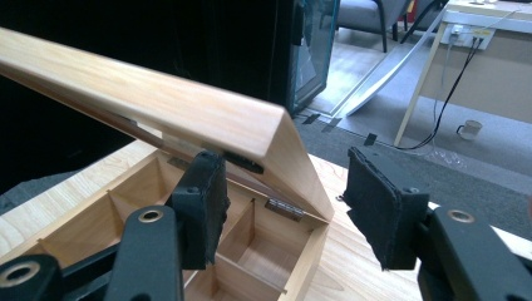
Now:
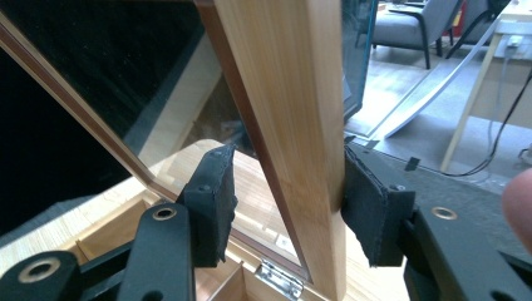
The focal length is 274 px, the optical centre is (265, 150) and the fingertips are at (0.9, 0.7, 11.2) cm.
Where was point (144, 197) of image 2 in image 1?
[158, 155]
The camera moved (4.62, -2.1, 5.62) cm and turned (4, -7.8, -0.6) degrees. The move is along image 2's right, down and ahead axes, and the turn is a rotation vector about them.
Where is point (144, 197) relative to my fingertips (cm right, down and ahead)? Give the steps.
Same point in image 1: (158, 155)
Lens distortion: small
Corrected for the turn = (158, 155) rotated by (-4, 7.8, 0.6) degrees = (199, 173)
Disparity in x = 199 - 144 = 55 px
Pixels from centre = 199 - 265 = -66 px
Depth = (focal length · move right - pixels from centre · move ahead) / disparity = (274 · 4.62 - (-66) · 5.62) / 55 = (1265.88 - (-370.92)) / 55 = 1636.8 / 55 = 29.8 cm
Right of the camera = (x - centre x) · depth / focal length = (144 - 265) · 29.8 / 274 = -13.2 cm
Down from the camera = (y - centre y) · depth / focal length = (197 - 150) · 29.8 / 274 = 5.1 cm
From the fingertips = (right, down, depth) - fingertips = (-13.2, 5.1, 29.8) - (0.9, 0.7, 11.2) = (-14.1, 4.4, 18.6) cm
If I closed now, would that point be between the fingertips? no
